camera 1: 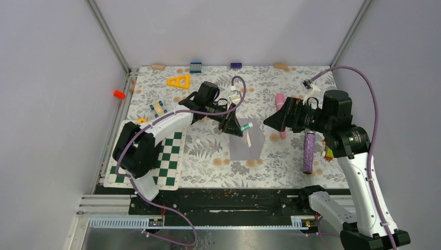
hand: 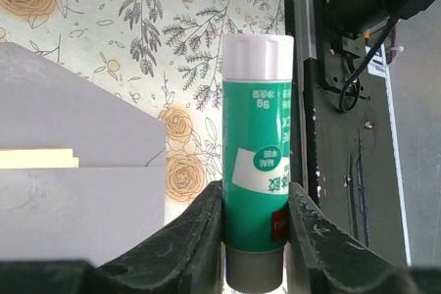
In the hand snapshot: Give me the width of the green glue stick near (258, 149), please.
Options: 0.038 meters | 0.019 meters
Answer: 0.019 meters
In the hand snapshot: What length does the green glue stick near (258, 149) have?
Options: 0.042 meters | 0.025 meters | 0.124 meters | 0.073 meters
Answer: 0.073 meters
